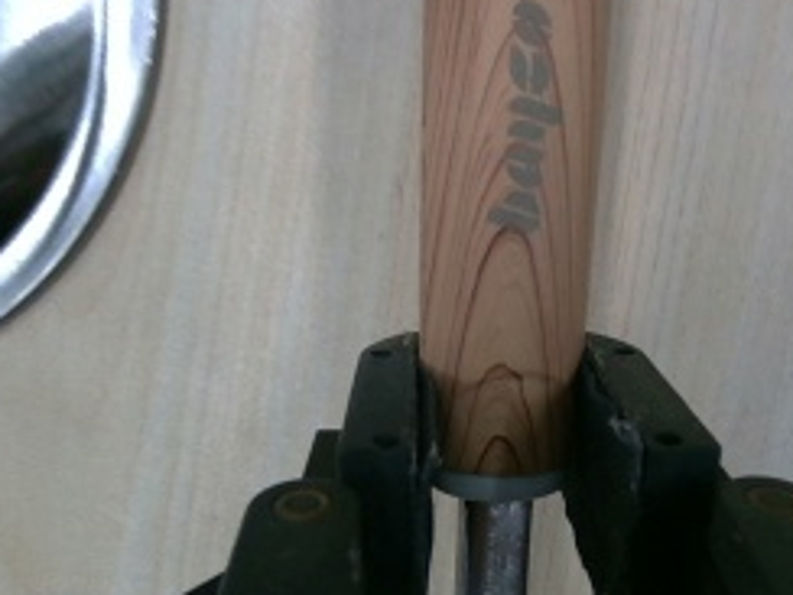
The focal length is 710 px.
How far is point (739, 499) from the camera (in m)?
0.068
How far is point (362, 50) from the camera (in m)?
0.123
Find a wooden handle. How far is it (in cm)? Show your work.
Location: (511, 1)
Edges: (423, 209), (588, 214)
Size in pixels = √((588 − 423)² + (214 − 209)²) = 165 px
Real size ≈ 1.9 cm
Distance = focal length × real size / size in pixels = 710 × 1.9 / 165 = 8.2 cm
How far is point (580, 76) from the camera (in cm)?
7.7
